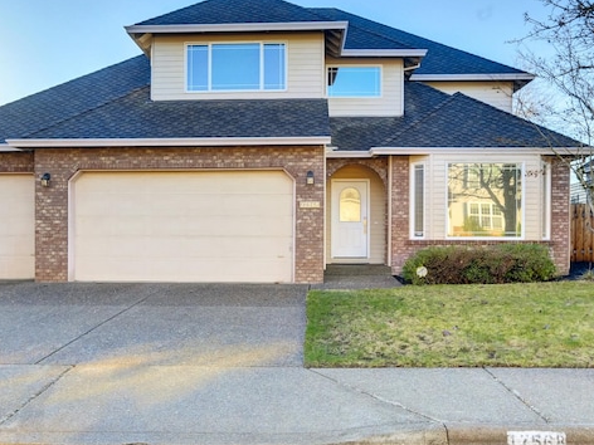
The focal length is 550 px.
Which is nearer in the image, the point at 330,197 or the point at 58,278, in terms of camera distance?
the point at 58,278

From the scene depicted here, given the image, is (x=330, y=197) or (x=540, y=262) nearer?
(x=540, y=262)

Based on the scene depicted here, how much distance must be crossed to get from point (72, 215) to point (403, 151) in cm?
827

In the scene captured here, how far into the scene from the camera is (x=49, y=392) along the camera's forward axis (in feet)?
17.6

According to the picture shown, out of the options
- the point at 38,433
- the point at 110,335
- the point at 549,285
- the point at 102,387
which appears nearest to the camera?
the point at 38,433

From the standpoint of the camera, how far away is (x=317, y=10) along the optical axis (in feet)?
68.1

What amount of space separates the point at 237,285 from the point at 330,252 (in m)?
4.64

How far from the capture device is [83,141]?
41.4 feet

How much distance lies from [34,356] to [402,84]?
13373mm

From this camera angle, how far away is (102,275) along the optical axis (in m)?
13.0

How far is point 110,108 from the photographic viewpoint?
14440 millimetres

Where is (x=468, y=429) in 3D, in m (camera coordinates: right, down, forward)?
(1.39, 1.68, 4.41)

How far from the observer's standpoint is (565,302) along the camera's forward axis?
9.40 m

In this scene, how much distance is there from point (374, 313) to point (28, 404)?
17.2 ft

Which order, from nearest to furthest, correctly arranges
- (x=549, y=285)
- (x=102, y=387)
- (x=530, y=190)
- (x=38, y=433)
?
(x=38, y=433) → (x=102, y=387) → (x=549, y=285) → (x=530, y=190)

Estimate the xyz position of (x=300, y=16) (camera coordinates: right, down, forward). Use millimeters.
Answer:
(75, -5325, 14425)

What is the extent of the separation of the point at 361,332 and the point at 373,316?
95 centimetres

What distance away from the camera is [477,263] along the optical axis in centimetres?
1218

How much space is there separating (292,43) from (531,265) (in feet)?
26.5

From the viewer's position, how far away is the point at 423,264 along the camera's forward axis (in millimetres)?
12124

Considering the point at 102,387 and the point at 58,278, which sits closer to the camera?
the point at 102,387

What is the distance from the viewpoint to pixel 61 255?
1285 cm

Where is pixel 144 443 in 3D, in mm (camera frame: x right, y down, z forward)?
(-1238, 1788, 4331)
